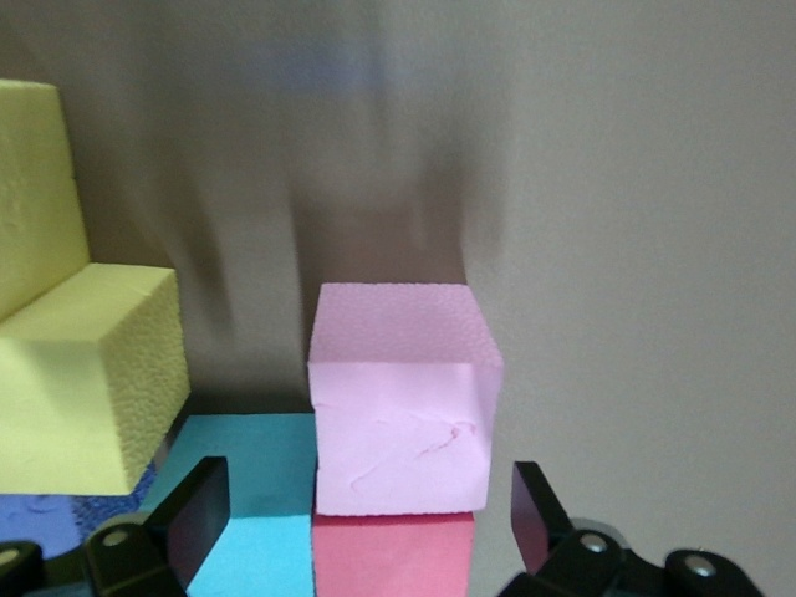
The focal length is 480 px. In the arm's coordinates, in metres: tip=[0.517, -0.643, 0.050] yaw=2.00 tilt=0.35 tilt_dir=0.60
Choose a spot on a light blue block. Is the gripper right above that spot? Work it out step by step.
Light blue block: at (261, 556)
Where the gripper would land: (371, 486)
Gap right in the image ≈ -0.042 m
Gap up in the image ≈ -0.031 m
Image right, in the arm's axes = (cos(yaw), sin(yaw)) = (cos(2.00), sin(2.00)) = (-0.416, 0.909)
Image up, in the arm's axes = (-sin(yaw), cos(yaw)) = (-0.909, -0.416)
Move = gap right × image right + gap up × image up = -0.042 × (-0.416, 0.909) + (-0.031) × (-0.909, -0.416) = (0.046, -0.025) m
New position = tip + move = (0.517, -0.643) + (0.046, -0.025) = (0.563, -0.668) m
Distance to move = √(0.046² + (-0.025)²) = 0.052 m
Lined up (within 0.02 m)? 0.052 ≥ 0.02, so no
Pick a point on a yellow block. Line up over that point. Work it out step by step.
Yellow block: at (92, 360)
Where the gripper would land: (371, 486)
Gap right in the image ≈ -0.077 m
Gap up in the image ≈ 0.055 m
Image right, in the arm's axes = (cos(yaw), sin(yaw)) = (cos(2.00), sin(2.00)) = (-0.416, 0.909)
Image up, in the arm's axes = (-sin(yaw), cos(yaw)) = (-0.909, -0.416)
Move = gap right × image right + gap up × image up = -0.077 × (-0.416, 0.909) + 0.055 × (-0.909, -0.416) = (-0.018, -0.093) m
New position = tip + move = (0.517, -0.643) + (-0.018, -0.093) = (0.499, -0.736) m
Distance to move = √((-0.018)² + (-0.093)²) = 0.095 m
Lined up already (within 0.02 m)? 0.095 ≥ 0.02, so no
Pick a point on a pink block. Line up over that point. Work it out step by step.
Pink block: at (407, 361)
Where the gripper would land: (371, 486)
Gap right in the image ≈ 0.012 m
Gap up in the image ≈ 0.050 m
Image right, in the arm's axes = (cos(yaw), sin(yaw)) = (cos(2.00), sin(2.00)) = (-0.416, 0.909)
Image up, in the arm's axes = (-sin(yaw), cos(yaw)) = (-0.909, -0.416)
Move = gap right × image right + gap up × image up = 0.012 × (-0.416, 0.909) + 0.050 × (-0.909, -0.416) = (-0.050, -0.010) m
New position = tip + move = (0.517, -0.643) + (-0.050, -0.010) = (0.467, -0.653) m
Distance to move = √((-0.050)² + (-0.010)²) = 0.051 m
Lined up already (within 0.02 m)? 0.051 ≥ 0.02, so no
